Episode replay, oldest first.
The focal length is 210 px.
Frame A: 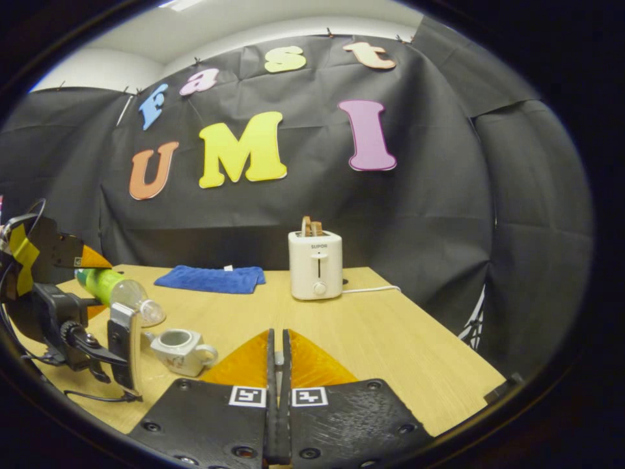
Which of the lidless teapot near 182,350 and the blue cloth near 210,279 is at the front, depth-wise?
the lidless teapot
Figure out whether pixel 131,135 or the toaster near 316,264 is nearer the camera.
the toaster near 316,264
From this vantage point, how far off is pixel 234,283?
approximately 58.1 cm
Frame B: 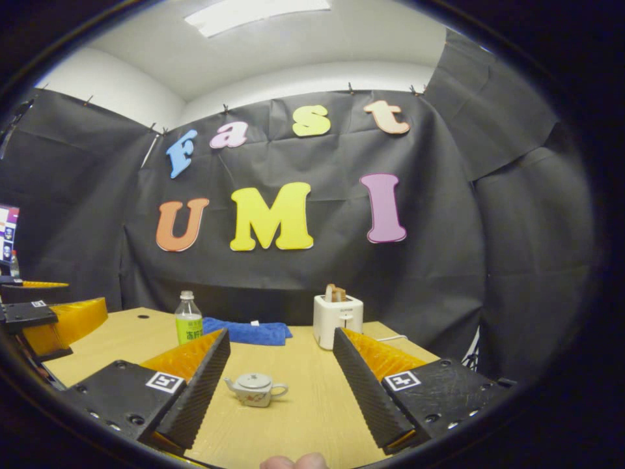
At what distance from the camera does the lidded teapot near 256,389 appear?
approximately 23.1 cm
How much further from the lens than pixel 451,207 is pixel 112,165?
approximately 13.1 cm
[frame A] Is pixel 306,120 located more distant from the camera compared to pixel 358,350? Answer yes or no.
yes
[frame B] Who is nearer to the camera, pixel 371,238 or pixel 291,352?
pixel 291,352
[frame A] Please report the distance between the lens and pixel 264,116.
approximately 70.0 cm
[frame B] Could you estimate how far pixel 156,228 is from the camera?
approximately 95.7 cm
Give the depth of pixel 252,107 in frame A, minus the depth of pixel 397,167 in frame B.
-11.2 cm
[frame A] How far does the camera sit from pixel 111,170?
approximately 79.5 cm
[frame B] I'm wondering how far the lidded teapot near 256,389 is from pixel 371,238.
approximately 67.5 cm
